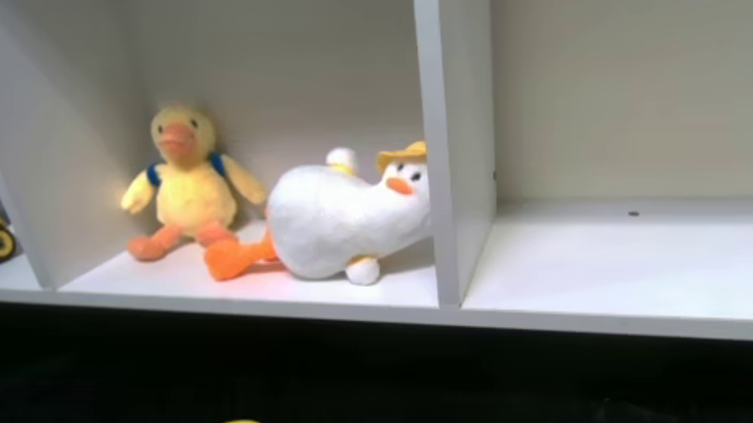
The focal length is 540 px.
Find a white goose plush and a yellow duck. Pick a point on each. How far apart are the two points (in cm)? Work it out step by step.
White goose plush: pixel (346, 221), depth ≈ 34.3 cm
Yellow duck: pixel (189, 180), depth ≈ 44.8 cm
Gap in the image plane ≈ 15.2 cm
Depth gap = 44.8 - 34.3 = 10.5 cm
Straight-line distance = √(gap in the image plane² + depth gap²) = √(15.2² + 10.5²) = 18.5 cm
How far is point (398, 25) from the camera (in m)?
0.421
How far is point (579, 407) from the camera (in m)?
0.364
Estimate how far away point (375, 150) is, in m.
0.468
